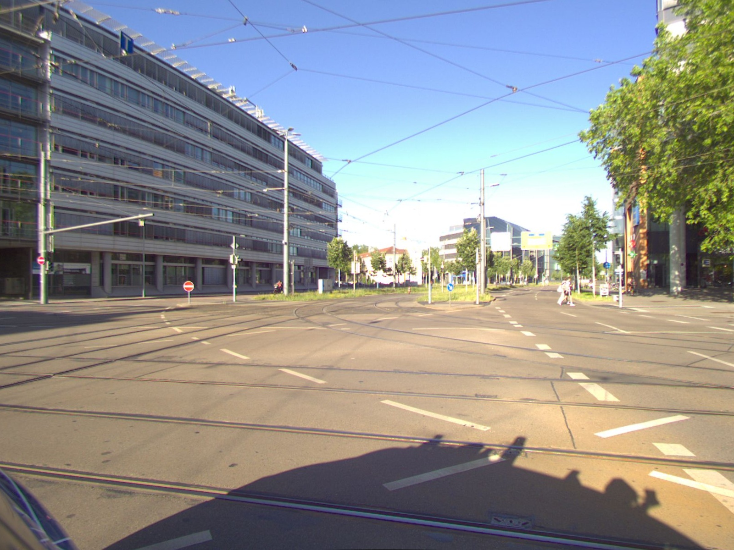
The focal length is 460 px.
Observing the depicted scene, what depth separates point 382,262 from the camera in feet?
195

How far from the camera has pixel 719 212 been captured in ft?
84.7

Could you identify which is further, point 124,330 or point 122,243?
point 122,243

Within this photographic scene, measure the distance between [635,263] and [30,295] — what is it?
59.5m

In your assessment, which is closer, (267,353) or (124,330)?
(267,353)

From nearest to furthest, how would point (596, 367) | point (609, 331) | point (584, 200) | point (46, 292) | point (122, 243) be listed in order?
1. point (596, 367)
2. point (609, 331)
3. point (584, 200)
4. point (46, 292)
5. point (122, 243)

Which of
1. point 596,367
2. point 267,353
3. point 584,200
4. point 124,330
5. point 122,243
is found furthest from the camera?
point 122,243

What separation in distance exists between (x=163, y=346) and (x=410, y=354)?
22.2ft

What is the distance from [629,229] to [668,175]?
37114 millimetres

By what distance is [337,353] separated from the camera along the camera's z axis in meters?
10.7

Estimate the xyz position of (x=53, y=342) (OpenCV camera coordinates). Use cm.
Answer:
(-916, 192, 1387)

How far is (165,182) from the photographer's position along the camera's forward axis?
50116 mm

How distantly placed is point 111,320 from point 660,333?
77.2 feet

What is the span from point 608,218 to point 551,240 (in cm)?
2350

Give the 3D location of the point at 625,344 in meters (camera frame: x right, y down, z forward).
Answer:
(6.91, 1.82, 11.94)

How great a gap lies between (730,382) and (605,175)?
85.8 ft

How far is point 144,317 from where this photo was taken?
24.6m

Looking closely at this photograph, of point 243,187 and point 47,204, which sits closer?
point 47,204

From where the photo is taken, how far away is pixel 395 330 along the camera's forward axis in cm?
1606

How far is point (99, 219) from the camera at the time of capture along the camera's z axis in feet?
146

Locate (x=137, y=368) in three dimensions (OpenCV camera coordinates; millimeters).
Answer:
(-4404, 1750, 9033)

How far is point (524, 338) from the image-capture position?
13.3 metres

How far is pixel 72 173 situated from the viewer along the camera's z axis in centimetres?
4105
